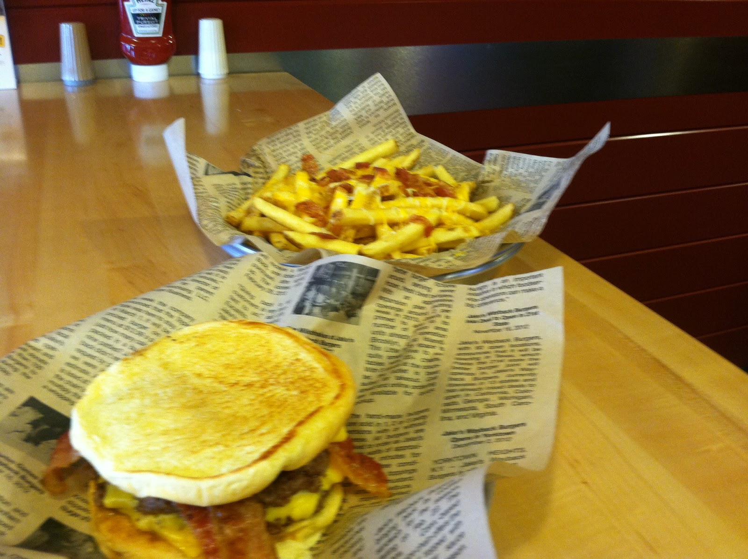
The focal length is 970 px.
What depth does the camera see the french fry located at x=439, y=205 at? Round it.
58 cm

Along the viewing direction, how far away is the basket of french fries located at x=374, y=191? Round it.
58 cm

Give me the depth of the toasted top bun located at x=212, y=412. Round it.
41 cm

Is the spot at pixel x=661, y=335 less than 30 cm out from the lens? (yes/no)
no

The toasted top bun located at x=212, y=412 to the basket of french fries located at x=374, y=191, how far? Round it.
21 cm

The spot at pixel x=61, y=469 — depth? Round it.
41 cm

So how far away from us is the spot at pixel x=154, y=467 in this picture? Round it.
39 cm

